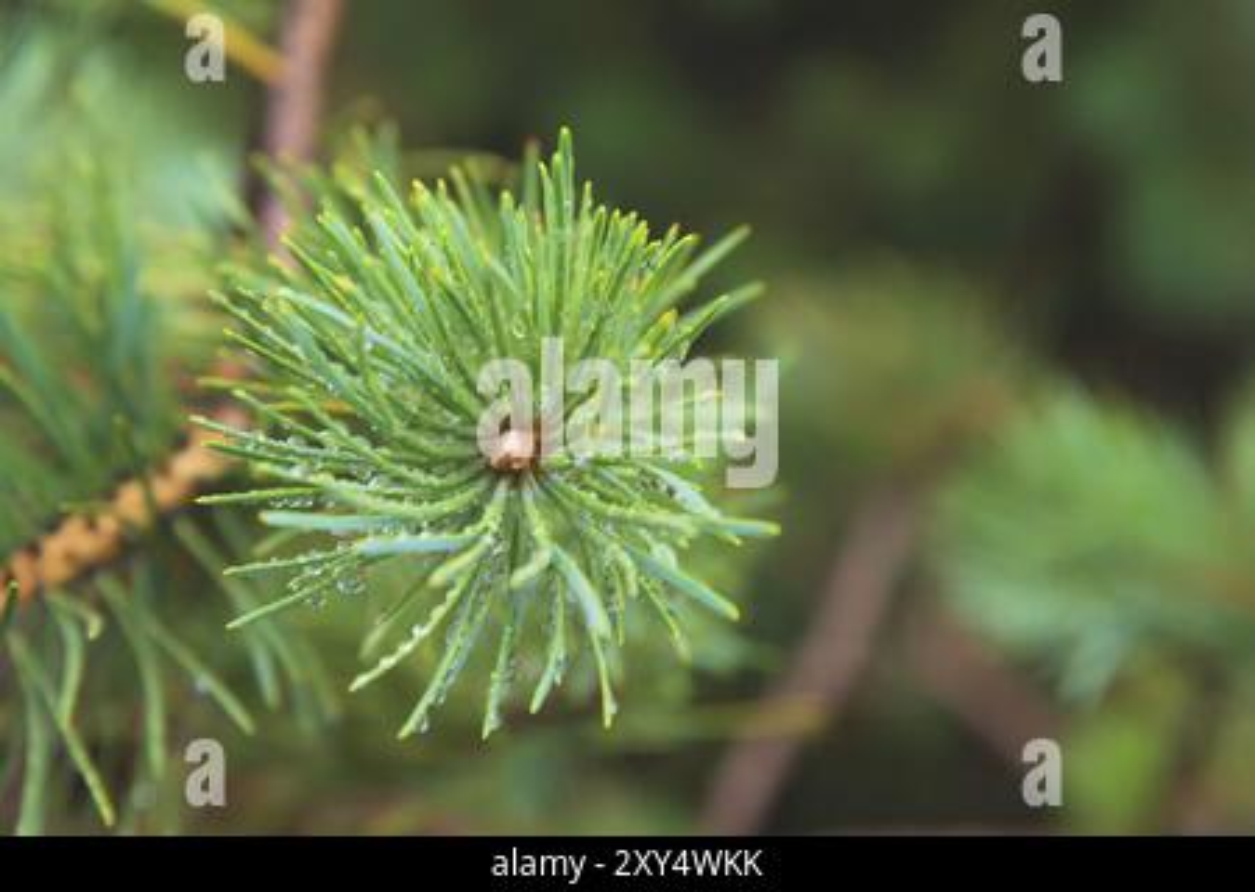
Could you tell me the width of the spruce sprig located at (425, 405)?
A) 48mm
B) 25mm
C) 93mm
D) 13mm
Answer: A
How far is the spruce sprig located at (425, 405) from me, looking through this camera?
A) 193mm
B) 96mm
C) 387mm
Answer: A
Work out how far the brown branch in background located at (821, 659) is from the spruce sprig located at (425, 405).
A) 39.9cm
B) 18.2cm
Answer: B
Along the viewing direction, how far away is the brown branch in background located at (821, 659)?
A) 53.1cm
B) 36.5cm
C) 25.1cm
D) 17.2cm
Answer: B
